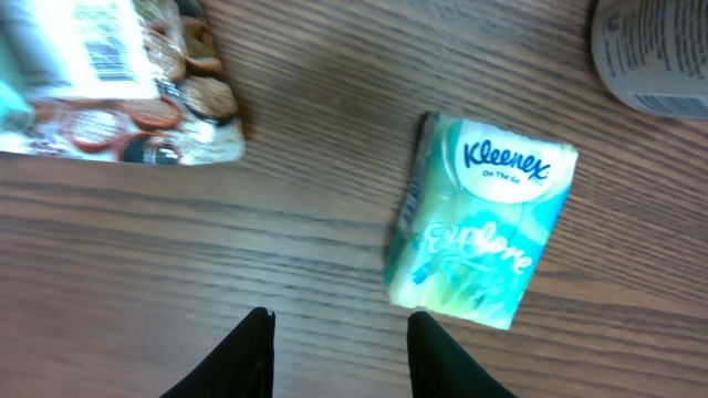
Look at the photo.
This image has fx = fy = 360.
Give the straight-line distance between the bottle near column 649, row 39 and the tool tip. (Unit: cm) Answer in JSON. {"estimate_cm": 11.9}
